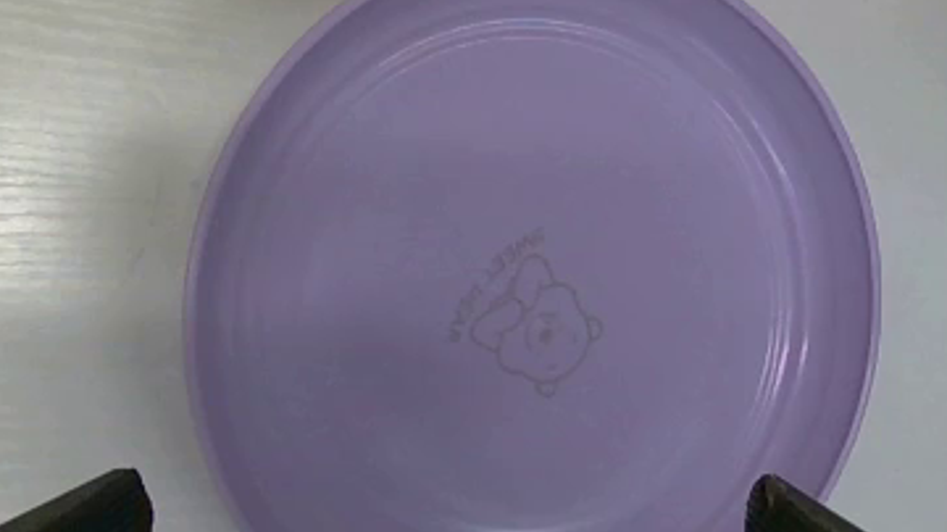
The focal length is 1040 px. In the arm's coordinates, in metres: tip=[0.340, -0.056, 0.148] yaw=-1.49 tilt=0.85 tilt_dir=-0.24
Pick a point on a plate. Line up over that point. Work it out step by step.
Plate: at (530, 304)
Spot straight below the gripper: (289, 393)
Offset right in the picture ≈ 0.068 m
Offset up in the picture ≈ 0.024 m
Picture right, in the arm's axes = (cos(yaw), sin(yaw)) = (cos(-1.49), sin(-1.49)) = (0.081, -0.997)
Picture up, in the arm's axes = (-sin(yaw), cos(yaw)) = (0.997, 0.081)
Move = offset right * picture right + offset up * picture up = 0.068 * (0.081, -0.997) + 0.024 * (0.997, 0.081) = (0.029, -0.066) m
Target = tip + move = (0.340, -0.056) + (0.029, -0.066) = (0.369, -0.122) m
Length of the move = sqrt(0.029^2 + (-0.066)^2) = 0.072 m
Lined up before the move (within 0.02 m)? 0.072 >= 0.02, so no
